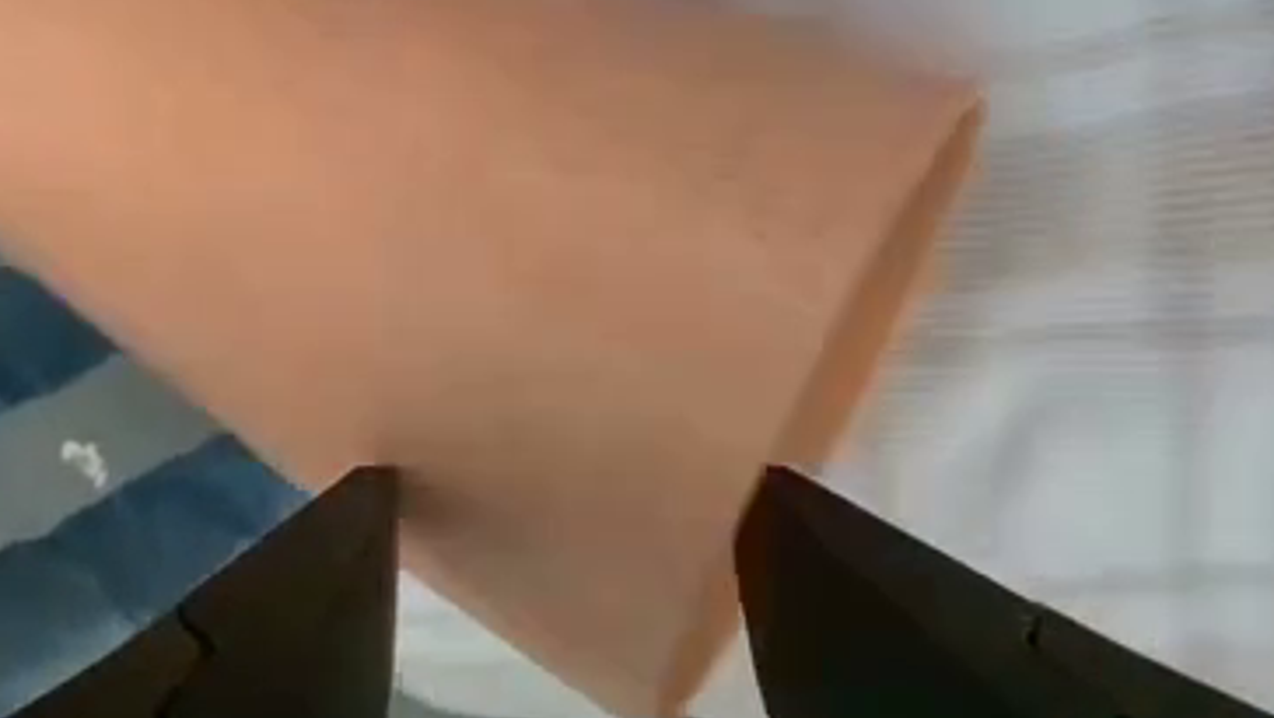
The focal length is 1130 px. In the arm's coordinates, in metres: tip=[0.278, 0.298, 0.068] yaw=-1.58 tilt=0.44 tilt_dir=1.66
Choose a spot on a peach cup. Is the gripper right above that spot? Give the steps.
Peach cup: pixel (383, 292)
Spot straight below the gripper: (586, 509)
Offset right in the image: about -0.023 m
Offset up in the image: about 0.018 m
Image right, in the arm's axes = (cos(yaw), sin(yaw)) = (cos(-1.58), sin(-1.58)) = (-0.009, -1.000)
Image up, in the arm's axes = (-sin(yaw), cos(yaw)) = (1.000, -0.009)
Move = offset right * image right + offset up * image up = -0.023 * (-0.009, -1.000) + 0.018 * (1.000, -0.009) = (0.018, 0.023) m
Goal = tip + move = (0.278, 0.298) + (0.018, 0.023) = (0.296, 0.321) m
Distance to move = sqrt(0.018^2 + 0.023^2) = 0.029 m
Lined up (within 0.02 m)? 0.029 >= 0.02, so no
